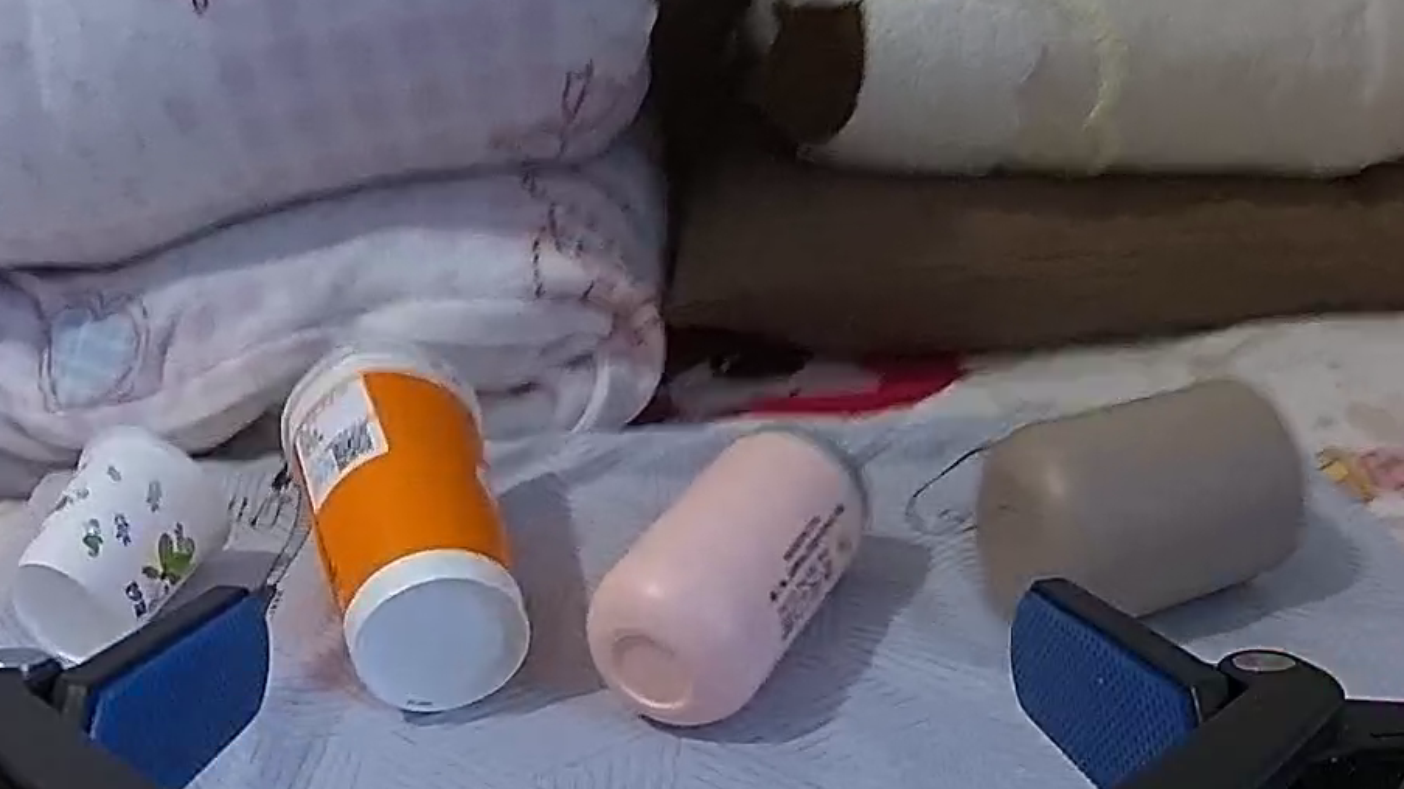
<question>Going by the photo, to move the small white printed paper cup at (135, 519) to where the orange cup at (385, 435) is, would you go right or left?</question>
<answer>right</answer>
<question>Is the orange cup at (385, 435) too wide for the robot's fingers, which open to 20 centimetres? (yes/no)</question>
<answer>no</answer>
